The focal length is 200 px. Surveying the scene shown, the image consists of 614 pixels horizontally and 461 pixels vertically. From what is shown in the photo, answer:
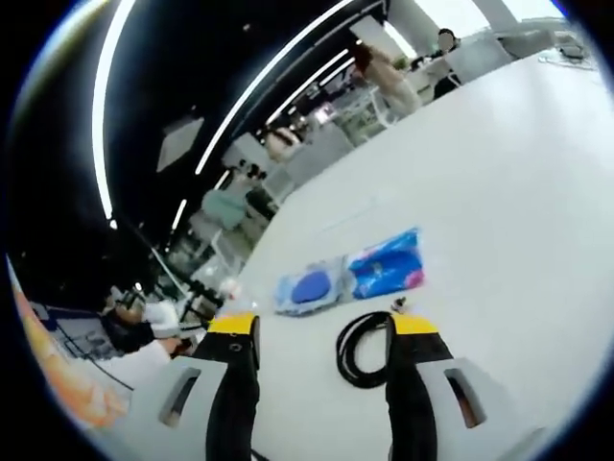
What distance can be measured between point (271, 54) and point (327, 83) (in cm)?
174.0

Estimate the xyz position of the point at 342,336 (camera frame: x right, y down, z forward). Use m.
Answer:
(0.036, 0.162, 0.261)

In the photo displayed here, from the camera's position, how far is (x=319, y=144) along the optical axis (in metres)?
1.169

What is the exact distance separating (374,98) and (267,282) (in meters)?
2.180

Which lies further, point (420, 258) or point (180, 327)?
point (180, 327)

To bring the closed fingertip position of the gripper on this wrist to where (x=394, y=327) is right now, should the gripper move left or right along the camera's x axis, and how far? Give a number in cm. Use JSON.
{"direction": "right", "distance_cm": 2.6}

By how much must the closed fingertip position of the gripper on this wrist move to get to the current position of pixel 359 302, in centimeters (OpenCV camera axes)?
(5.5, 7.0, 18.1)

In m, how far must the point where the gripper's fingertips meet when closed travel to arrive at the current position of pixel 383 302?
0.180

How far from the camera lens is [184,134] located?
2.689m

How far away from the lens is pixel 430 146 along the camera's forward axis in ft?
1.565

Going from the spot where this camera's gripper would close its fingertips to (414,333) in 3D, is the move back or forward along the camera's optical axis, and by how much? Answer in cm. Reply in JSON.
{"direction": "back", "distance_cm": 5.2}

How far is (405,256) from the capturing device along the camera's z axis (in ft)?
0.923

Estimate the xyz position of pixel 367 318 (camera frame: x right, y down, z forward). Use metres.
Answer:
(0.071, 0.134, 0.262)

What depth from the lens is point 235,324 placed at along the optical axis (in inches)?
3.45

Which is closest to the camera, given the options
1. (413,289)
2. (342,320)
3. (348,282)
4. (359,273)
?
(413,289)

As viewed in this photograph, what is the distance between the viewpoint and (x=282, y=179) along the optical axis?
107.53 inches

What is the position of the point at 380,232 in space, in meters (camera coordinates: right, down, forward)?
(0.126, 0.017, 0.397)

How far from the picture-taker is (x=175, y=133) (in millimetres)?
2380

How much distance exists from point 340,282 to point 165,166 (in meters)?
3.945

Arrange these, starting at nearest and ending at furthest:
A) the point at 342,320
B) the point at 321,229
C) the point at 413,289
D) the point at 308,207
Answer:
the point at 413,289 → the point at 342,320 → the point at 321,229 → the point at 308,207

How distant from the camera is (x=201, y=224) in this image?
15.012 ft

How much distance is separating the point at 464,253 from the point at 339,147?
103.1 cm

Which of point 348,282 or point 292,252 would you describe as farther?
point 292,252

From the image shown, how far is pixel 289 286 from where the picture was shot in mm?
471

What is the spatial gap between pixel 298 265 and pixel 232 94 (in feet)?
13.786

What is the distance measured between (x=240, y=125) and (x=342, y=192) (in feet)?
16.107

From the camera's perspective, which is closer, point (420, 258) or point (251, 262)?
point (420, 258)
